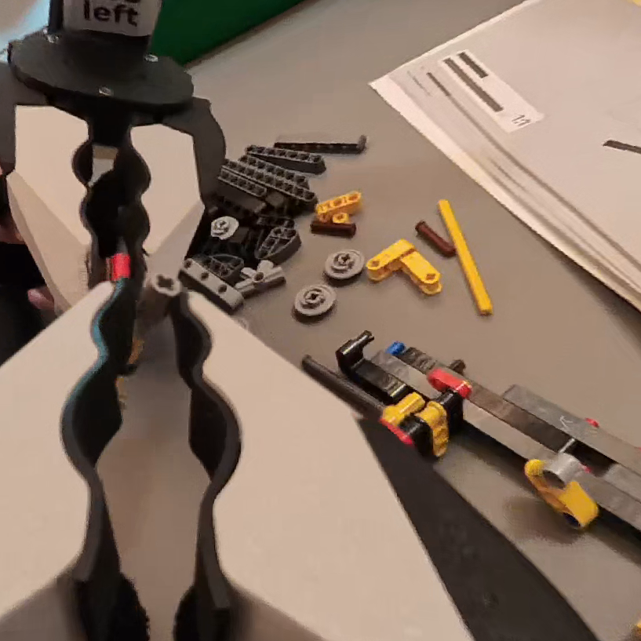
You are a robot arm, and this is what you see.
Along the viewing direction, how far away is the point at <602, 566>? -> 8.4 in
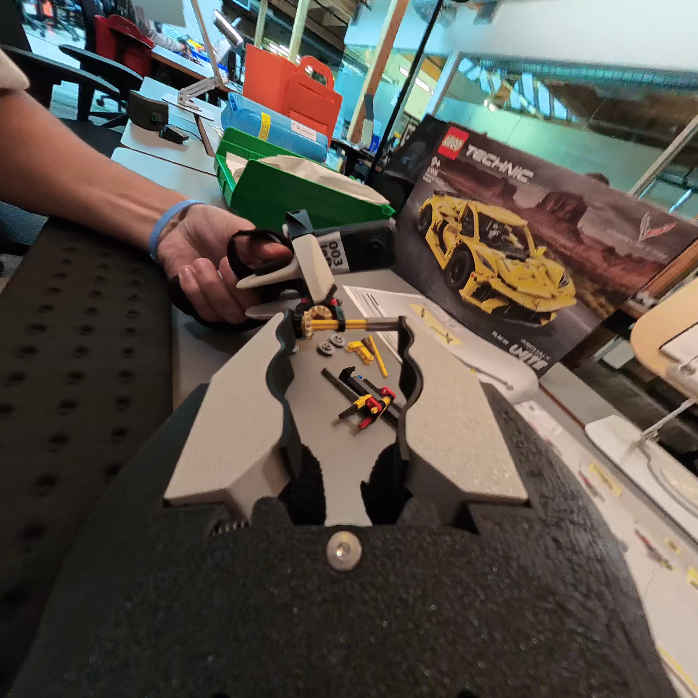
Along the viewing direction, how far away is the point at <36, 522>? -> 4.7 in
